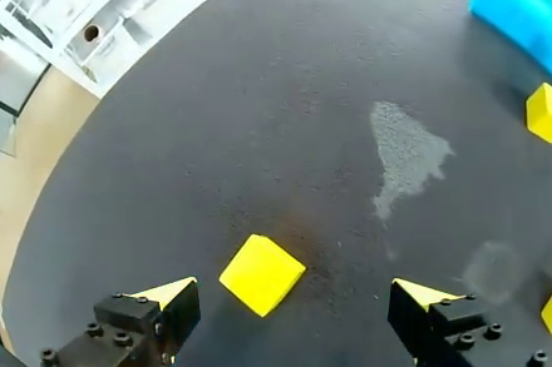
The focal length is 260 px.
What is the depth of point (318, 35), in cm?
18.6
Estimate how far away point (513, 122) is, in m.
0.144
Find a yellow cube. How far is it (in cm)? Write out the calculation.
Location: (262, 272)
Edge pixels: (236, 254), (285, 294)
Size in pixels = √((285 − 236)² + (294 − 254)²) = 63 px
Real size ≈ 3.1 cm
Distance = focal length × real size ÷ size in pixels = 260 × 3.1 ÷ 63 = 12.8 cm
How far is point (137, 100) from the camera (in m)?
0.201
